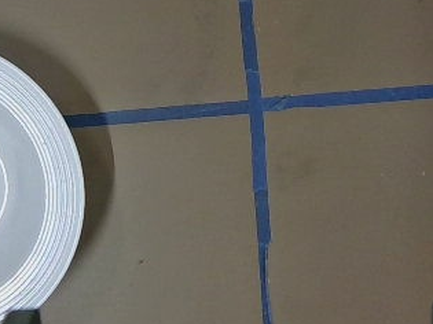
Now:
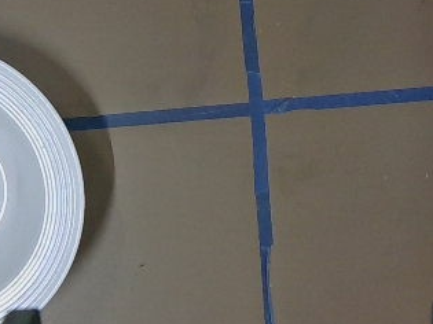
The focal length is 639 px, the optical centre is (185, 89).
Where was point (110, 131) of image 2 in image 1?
[110, 128]
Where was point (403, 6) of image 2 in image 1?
[400, 5]
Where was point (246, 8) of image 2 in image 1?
[245, 7]
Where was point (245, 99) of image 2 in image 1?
[244, 97]
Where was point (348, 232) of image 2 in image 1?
[345, 229]
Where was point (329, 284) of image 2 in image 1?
[326, 281]
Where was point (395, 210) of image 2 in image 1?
[392, 207]
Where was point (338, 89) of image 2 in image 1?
[336, 88]
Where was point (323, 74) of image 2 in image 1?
[321, 73]
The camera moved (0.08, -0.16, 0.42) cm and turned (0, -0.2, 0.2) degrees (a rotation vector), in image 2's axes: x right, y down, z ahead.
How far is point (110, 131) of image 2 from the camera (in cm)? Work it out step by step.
In image 1: (110, 128)
Lens distortion: small
With the camera's turn undone = (110, 128) rotated by (0, 0.2, -0.2) degrees = (112, 128)
Disparity in y = 128 - 131 = -3 px, too small to triangulate
Depth ≈ 47.5 cm
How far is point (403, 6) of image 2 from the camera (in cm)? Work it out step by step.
In image 1: (400, 5)
Lens distortion: small
With the camera's turn undone = (400, 5) rotated by (0, 0.2, -0.2) degrees = (402, 4)
Disparity in y = 4 - 6 = -2 px, too small to triangulate
Depth ≈ 45.8 cm
